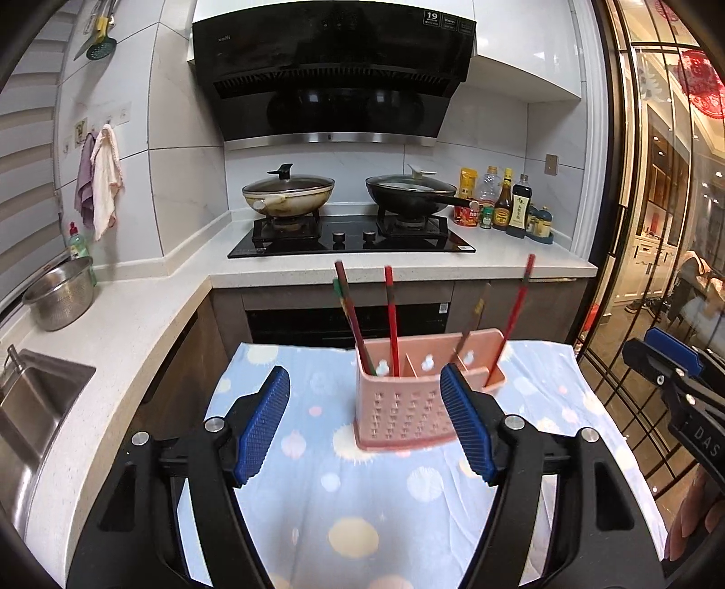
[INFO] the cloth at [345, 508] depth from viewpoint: 25.4 cm.
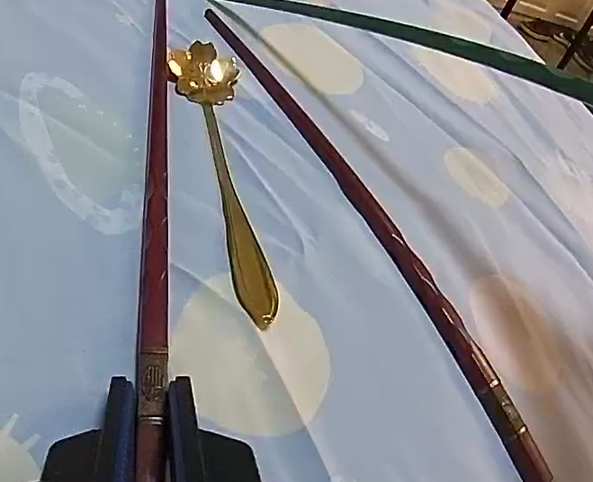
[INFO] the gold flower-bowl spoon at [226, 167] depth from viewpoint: 18.3 cm.
